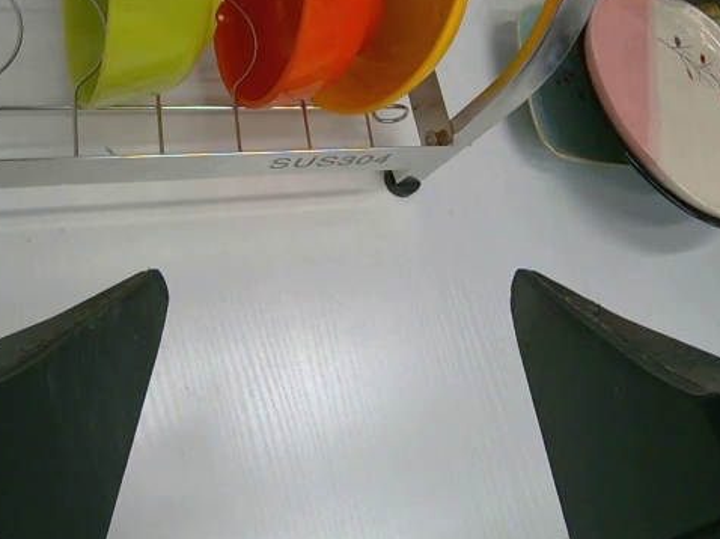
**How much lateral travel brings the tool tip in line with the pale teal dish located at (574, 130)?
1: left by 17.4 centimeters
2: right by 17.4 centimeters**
2

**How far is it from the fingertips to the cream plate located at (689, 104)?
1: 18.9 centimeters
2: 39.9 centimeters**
2

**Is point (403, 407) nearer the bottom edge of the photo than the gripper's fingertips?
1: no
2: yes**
2

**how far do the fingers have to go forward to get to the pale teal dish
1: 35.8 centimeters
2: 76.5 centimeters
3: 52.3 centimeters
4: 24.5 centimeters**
4

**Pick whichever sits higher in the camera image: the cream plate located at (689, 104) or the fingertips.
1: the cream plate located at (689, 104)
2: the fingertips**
1

